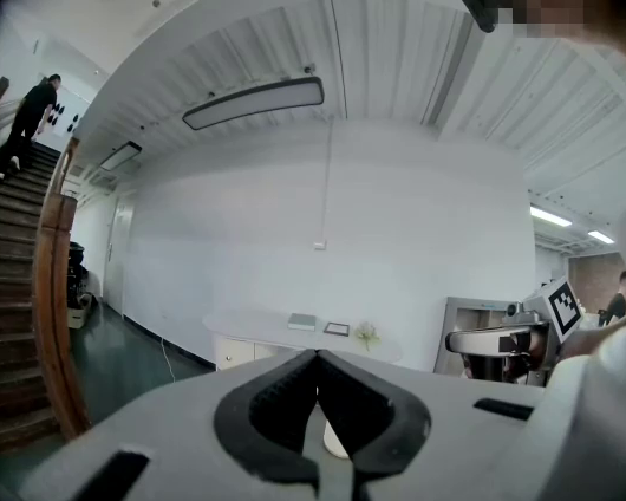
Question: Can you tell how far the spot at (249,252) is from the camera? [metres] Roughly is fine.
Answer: Roughly 1.5 m.

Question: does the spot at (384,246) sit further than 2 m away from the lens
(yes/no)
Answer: No.

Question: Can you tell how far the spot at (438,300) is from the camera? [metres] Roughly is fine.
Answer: Roughly 1.1 m.

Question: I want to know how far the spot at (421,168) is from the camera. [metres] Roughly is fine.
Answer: Roughly 1.3 m.

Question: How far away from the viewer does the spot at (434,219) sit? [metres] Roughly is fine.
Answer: Roughly 1.2 m.

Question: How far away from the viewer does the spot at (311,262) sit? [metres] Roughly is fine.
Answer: Roughly 1.4 m.

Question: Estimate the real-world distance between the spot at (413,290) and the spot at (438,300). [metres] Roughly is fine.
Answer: Roughly 0.2 m.

